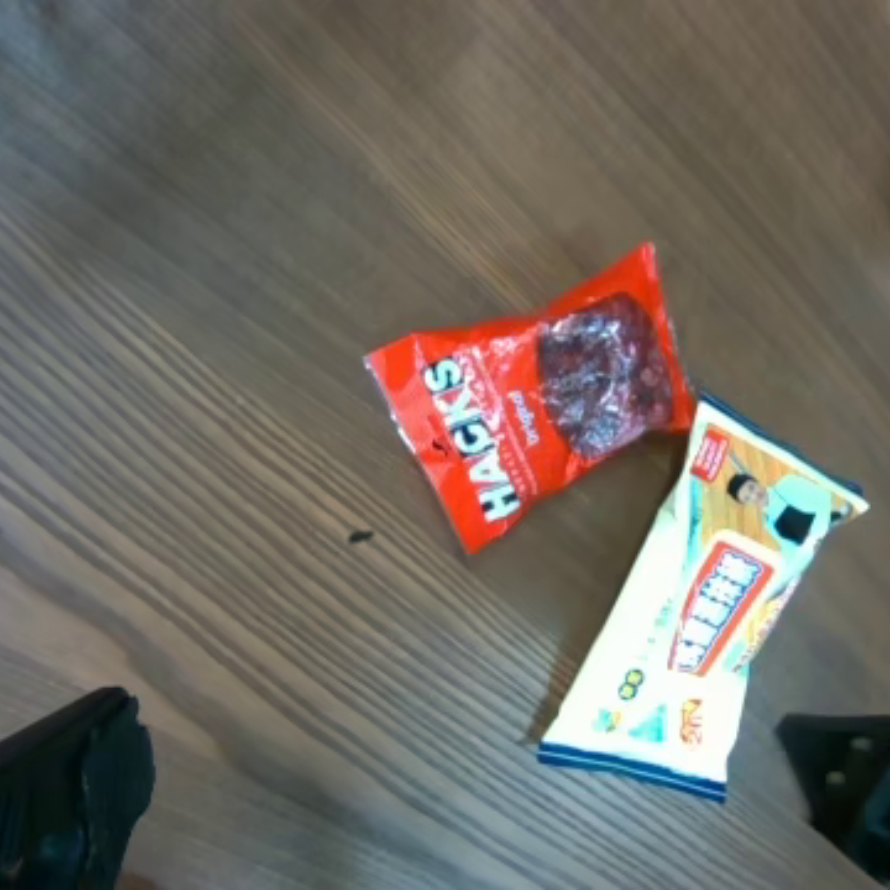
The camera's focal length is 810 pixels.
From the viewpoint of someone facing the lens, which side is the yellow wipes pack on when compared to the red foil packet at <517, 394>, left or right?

Left.

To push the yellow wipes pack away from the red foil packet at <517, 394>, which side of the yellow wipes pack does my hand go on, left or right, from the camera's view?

Left.

